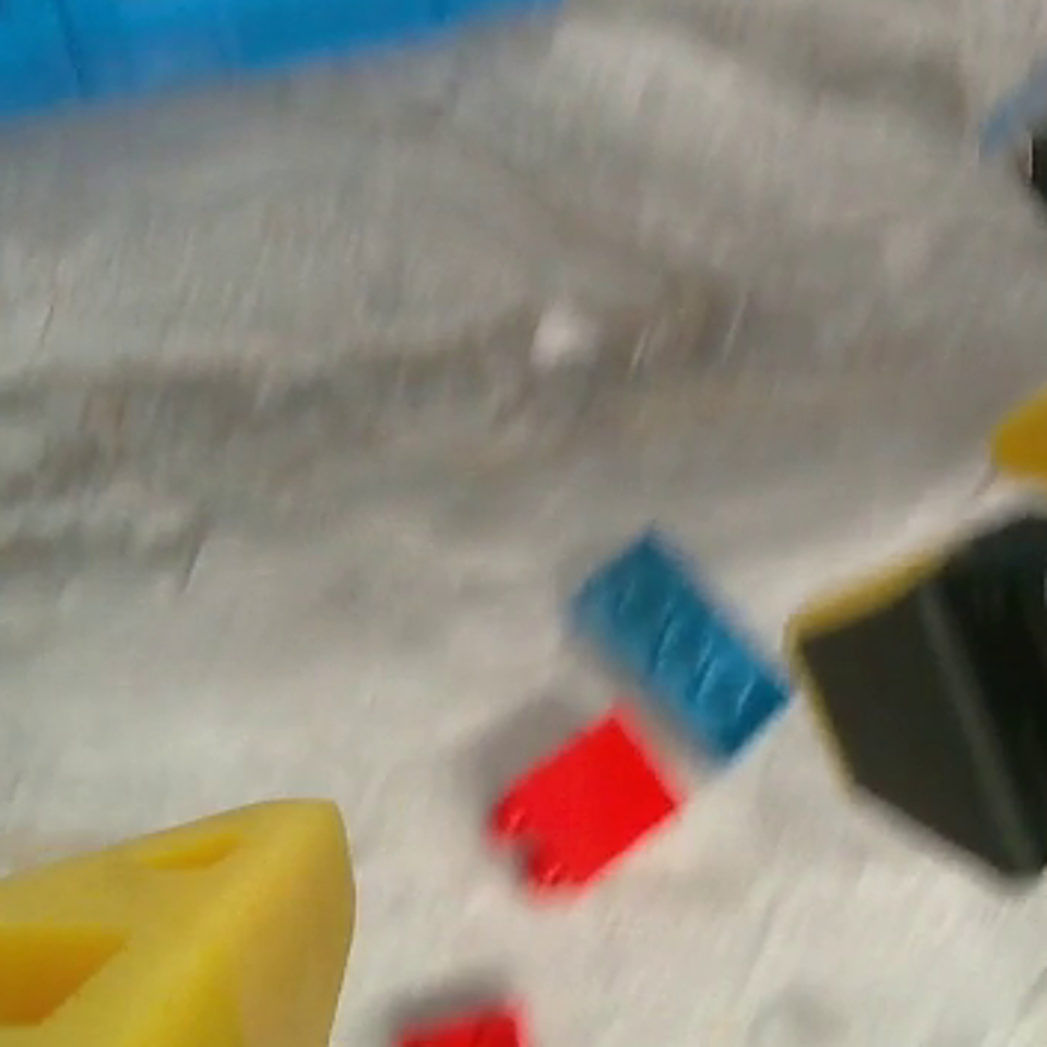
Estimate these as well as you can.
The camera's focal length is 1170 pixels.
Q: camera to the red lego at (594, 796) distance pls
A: ~294 millimetres
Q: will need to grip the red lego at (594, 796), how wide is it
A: ~41 millimetres
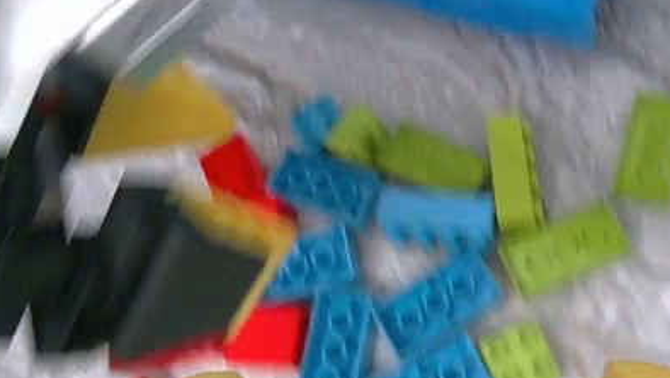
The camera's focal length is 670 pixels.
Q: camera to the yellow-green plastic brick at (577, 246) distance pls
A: ~353 millimetres
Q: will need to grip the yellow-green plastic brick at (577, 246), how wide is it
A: ~29 millimetres
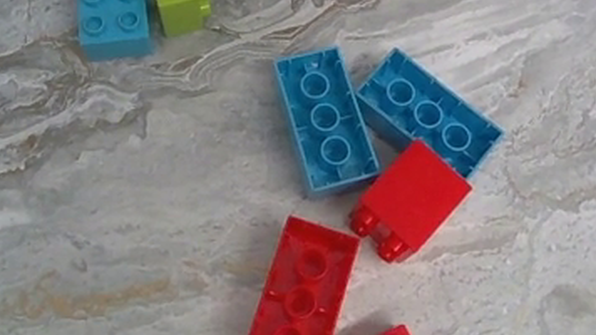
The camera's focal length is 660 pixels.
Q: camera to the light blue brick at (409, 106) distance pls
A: ~305 millimetres
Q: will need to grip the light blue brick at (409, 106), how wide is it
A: ~35 millimetres
